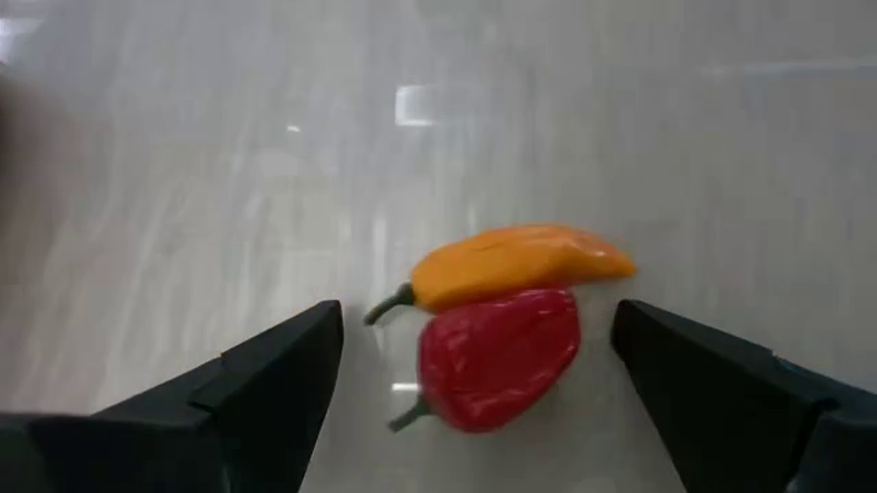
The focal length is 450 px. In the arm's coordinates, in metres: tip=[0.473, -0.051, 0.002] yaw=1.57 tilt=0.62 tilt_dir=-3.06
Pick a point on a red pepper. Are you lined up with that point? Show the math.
Red pepper: at (496, 359)
Going straight down, the gripper lands at: (483, 327)
Error right in the picture: about 0.002 m
Error up in the picture: about -0.008 m
Picture right, in the arm's axes = (cos(yaw), sin(yaw)) = (cos(1.57), sin(1.57)) = (0.001, 1.000)
Picture up, in the arm's axes = (-sin(yaw), cos(yaw)) = (-1.000, 0.001)
Move = error right * picture right + error up * picture up = 0.002 * (0.001, 1.000) + (-0.008) * (-1.000, 0.001) = (0.008, 0.002) m
New position = tip + move = (0.473, -0.051) + (0.008, 0.002) = (0.481, -0.049) m
Length of the move = sqrt(0.008^2 + 0.002^2) = 0.008 m
Lined up (within 0.02 m)? 0.008 < 0.02, so yes
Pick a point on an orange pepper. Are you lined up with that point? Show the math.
Orange pepper: at (514, 263)
Going straight down, the gripper lands at: (483, 327)
Error right in the picture: about 0.007 m
Error up in the picture: about 0.013 m
Picture right, in the arm's axes = (cos(yaw), sin(yaw)) = (cos(1.57), sin(1.57)) = (0.001, 1.000)
Picture up, in the arm's axes = (-sin(yaw), cos(yaw)) = (-1.000, 0.001)
Move = error right * picture right + error up * picture up = 0.007 * (0.001, 1.000) + 0.013 * (-1.000, 0.001) = (-0.013, 0.007) m
New position = tip + move = (0.473, -0.051) + (-0.013, 0.007) = (0.460, -0.044) m
Length of the move = sqrt((-0.013)^2 + 0.007^2) = 0.015 m
Lined up (within 0.02 m)? 0.015 < 0.02, so yes
